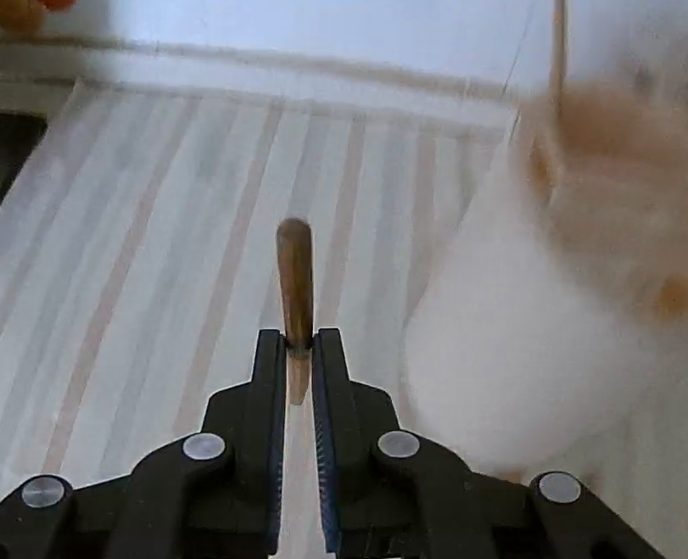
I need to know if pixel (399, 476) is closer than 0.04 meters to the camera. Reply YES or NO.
NO
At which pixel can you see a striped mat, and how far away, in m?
(138, 260), 0.368 meters
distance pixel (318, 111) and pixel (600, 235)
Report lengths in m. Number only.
0.338
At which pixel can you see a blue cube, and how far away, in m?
blue cube not found
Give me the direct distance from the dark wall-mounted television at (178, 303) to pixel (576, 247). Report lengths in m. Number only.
no dark wall-mounted television in view
